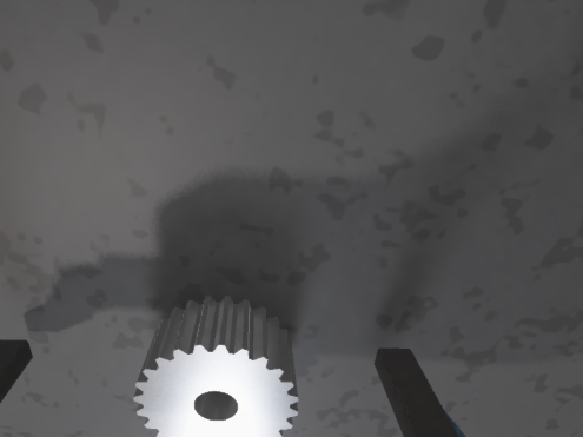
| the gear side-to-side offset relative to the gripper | right 0.2 in |
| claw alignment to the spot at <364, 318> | right 1.9 in / up 0.3 in |
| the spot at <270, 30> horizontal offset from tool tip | right 0.7 in |
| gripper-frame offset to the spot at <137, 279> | left 0.8 in / up 0.8 in / forward 0.3 in |
